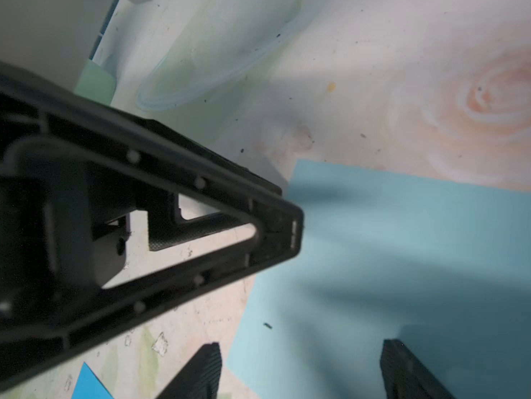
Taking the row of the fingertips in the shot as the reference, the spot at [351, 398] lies below it.
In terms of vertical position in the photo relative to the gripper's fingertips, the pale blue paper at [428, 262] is further up.
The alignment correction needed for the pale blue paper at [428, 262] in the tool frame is 55 mm right and 25 mm up.
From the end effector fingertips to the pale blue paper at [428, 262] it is 64 mm.
